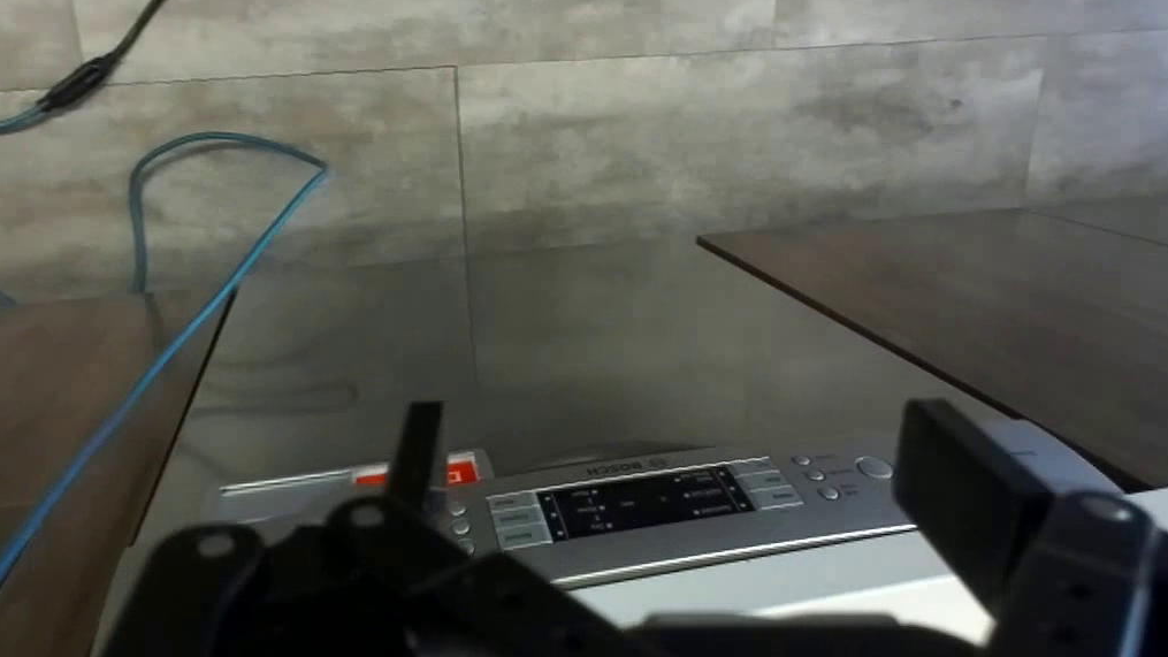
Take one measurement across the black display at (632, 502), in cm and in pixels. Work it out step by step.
Actual size ≈ 12.0 cm
Edges: (544, 517), (738, 486)
Size in pixels = √((738 - 544)² + (517 - 486)²) = 196 px
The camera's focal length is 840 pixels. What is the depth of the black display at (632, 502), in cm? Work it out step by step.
Distance = focal length × actual size / size in pixels = 840 × 12.0 / 196 = 51.4 cm
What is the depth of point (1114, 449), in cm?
56.2
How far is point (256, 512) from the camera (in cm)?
52.2
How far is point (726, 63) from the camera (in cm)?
118.5
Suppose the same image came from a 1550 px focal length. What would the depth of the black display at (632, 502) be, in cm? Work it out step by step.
Distance = focal length × actual size / size in pixels = 1550 × 12.0 / 196 = 94.9 cm
